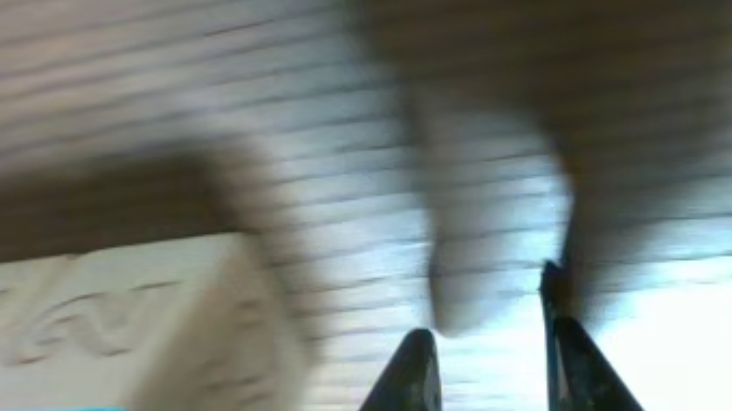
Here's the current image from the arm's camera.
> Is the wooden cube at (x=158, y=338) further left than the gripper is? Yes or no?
yes
